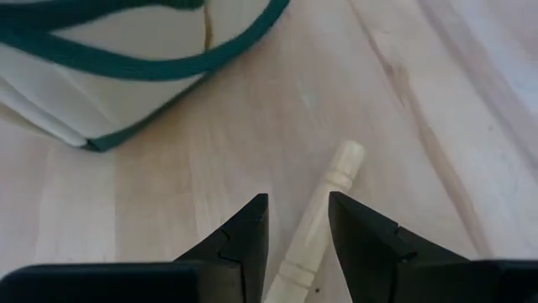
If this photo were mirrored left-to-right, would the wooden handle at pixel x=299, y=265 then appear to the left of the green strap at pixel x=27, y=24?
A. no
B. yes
B
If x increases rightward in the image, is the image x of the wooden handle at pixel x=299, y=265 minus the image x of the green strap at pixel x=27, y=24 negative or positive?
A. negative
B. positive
B
